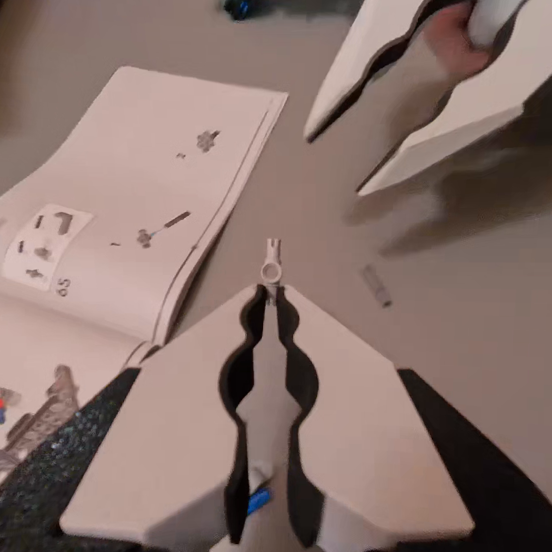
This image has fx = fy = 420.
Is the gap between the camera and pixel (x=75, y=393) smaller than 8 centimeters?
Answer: no
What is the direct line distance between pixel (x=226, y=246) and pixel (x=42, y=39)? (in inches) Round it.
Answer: 10 inches or so.
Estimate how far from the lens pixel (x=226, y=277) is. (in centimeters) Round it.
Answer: Depth: 23 centimeters.
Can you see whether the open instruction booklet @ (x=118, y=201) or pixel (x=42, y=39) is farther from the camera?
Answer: Pixel (x=42, y=39) sits farther back.
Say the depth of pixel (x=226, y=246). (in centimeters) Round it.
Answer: Looks like 24 centimeters.
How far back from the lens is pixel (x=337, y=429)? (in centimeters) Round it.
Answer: Estimated at 8 centimeters.
